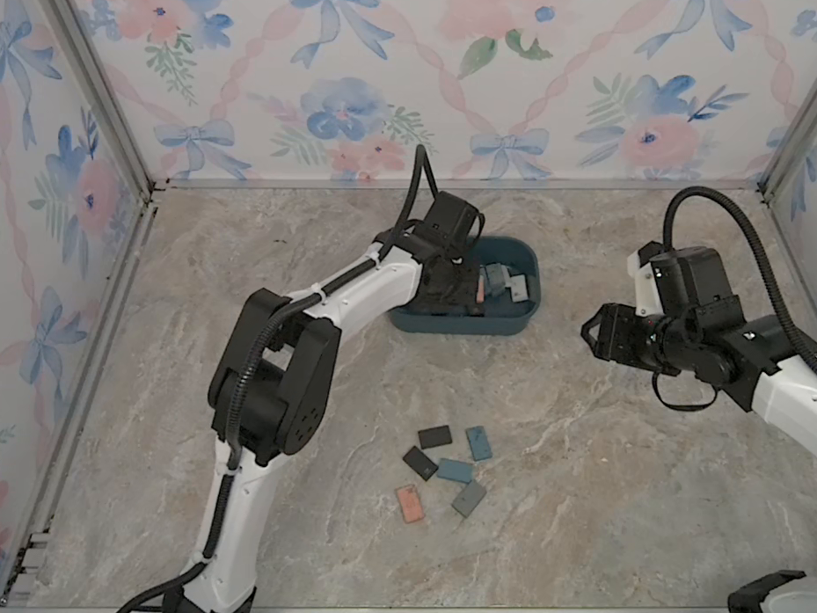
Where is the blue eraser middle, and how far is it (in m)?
(477, 436), 0.916 m
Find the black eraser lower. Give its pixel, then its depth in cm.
(417, 458), 90.0 cm
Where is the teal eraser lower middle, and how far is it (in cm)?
(464, 471), 89.5 cm
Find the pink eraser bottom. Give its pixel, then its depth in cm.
(408, 502), 85.7 cm
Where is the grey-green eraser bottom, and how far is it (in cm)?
(468, 500), 86.0 cm
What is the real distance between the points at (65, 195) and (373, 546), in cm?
69.7
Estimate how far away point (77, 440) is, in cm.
93.2
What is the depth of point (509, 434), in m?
0.93
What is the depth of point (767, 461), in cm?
90.2
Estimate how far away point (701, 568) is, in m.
0.82
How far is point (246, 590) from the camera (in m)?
0.67
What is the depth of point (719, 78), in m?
1.09
